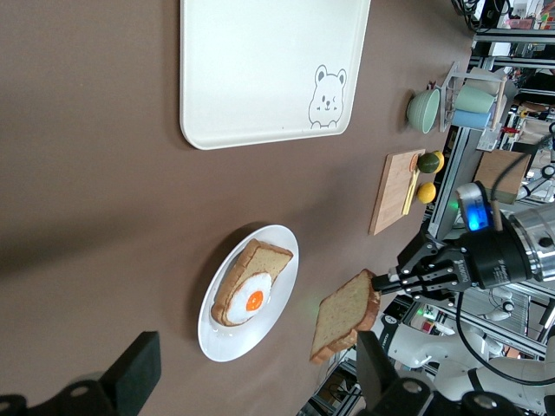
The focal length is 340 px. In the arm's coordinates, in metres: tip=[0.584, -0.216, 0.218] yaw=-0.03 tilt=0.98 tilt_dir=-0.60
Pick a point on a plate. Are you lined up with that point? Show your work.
Plate: at (222, 342)
Going straight down, the gripper lands at: (61, 204)
Gap right in the picture ≈ 0.122 m
Gap up in the picture ≈ -0.291 m
Picture right, in the arm's axes = (cos(yaw), sin(yaw)) = (cos(-0.03), sin(-0.03)) = (1.000, -0.030)
Picture up, in the arm's axes = (-sin(yaw), cos(yaw)) = (0.030, 1.000)
Move = gap right · picture right + gap up · picture up = 0.122 · (1.000, -0.030) + (-0.291) · (0.030, 1.000) = (0.113, -0.295) m
Goal = tip + move = (0.584, -0.216) + (0.113, -0.295) = (0.697, -0.511) m
Distance to move = √(0.113² + (-0.295)²) = 0.316 m
Lined up (within 0.02 m)? 0.316 ≥ 0.02, so no
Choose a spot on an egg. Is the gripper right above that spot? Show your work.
Egg: at (251, 296)
Going straight down, the gripper lands at: (61, 204)
Gap right in the picture ≈ 0.178 m
Gap up in the picture ≈ -0.232 m
Picture right, in the arm's axes = (cos(yaw), sin(yaw)) = (cos(-0.03), sin(-0.03)) = (1.000, -0.030)
Picture up, in the arm's axes = (-sin(yaw), cos(yaw)) = (0.030, 1.000)
Move = gap right · picture right + gap up · picture up = 0.178 · (1.000, -0.030) + (-0.232) · (0.030, 1.000) = (0.171, -0.237) m
Goal = tip + move = (0.584, -0.216) + (0.171, -0.237) = (0.755, -0.453) m
Distance to move = √(0.171² + (-0.237)²) = 0.292 m
Lined up (within 0.02 m)? 0.292 ≥ 0.02, so no
